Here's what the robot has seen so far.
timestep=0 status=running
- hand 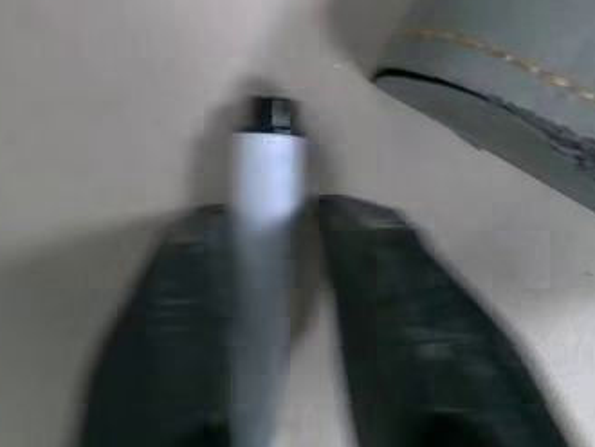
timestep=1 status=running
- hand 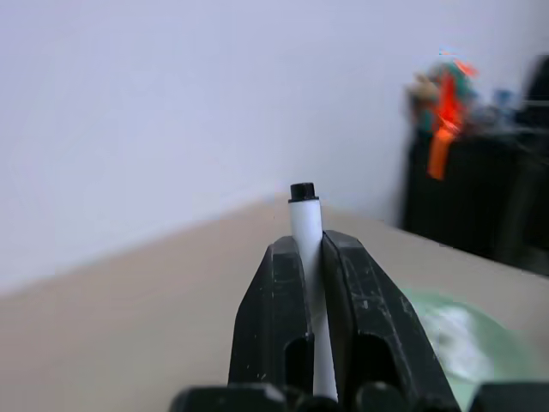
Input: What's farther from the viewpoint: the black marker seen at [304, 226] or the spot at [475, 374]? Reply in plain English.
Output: The more distant is the spot at [475, 374].
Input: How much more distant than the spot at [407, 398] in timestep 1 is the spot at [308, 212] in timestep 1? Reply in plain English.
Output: Roughly 40 mm.
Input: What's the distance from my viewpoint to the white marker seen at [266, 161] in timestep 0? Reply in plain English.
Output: Its depth is about 98 mm.
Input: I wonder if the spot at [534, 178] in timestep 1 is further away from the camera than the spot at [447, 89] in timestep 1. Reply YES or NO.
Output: NO.
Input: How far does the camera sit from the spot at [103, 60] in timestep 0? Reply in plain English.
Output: I'd estimate 107 mm.
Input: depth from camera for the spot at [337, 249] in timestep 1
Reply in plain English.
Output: 83 mm.
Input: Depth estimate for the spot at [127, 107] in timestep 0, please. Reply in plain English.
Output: The spot at [127, 107] in timestep 0 sits about 108 mm away.
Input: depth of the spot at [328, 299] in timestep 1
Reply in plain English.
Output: About 82 mm.
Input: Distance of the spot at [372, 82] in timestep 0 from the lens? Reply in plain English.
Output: The camera is 109 mm from the spot at [372, 82] in timestep 0.
